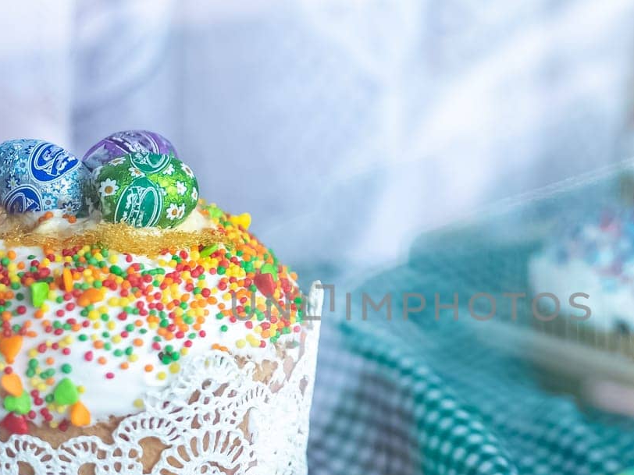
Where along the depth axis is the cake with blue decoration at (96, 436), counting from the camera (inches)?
15.9 inches.
